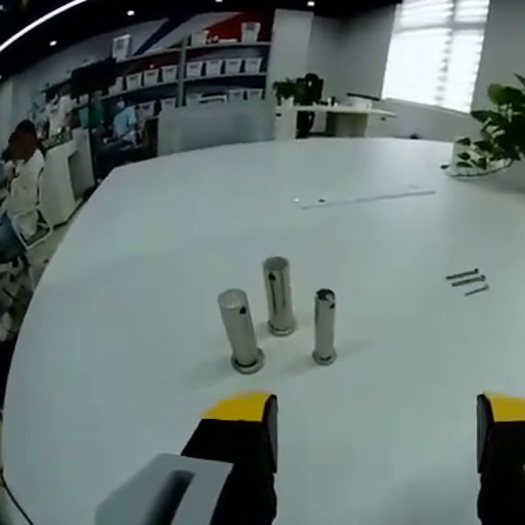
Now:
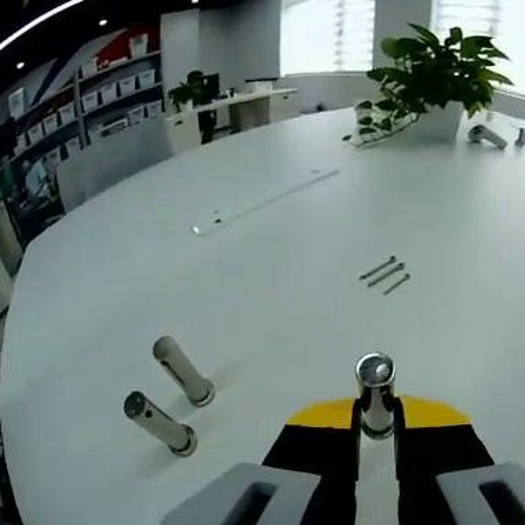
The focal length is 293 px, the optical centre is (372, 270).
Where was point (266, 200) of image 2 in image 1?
[367, 197]
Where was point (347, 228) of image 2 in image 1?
[438, 238]
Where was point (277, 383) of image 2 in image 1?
[357, 338]
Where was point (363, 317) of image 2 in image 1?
[443, 308]
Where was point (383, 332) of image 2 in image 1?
[459, 324]
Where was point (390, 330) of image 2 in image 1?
[465, 323]
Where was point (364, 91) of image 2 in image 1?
[460, 131]
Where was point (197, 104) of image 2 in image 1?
[298, 102]
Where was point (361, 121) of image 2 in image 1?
[459, 155]
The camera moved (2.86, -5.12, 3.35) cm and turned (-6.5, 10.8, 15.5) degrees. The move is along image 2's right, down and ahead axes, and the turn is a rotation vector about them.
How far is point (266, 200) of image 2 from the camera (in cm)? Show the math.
Match in image 1: (367, 197)
Lens distortion: too large to triangulate
Depth ≈ 44.1 cm
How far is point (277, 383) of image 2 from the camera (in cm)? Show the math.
Match in image 1: (357, 338)
Lens distortion: too large to triangulate
Depth ≈ 20.7 cm
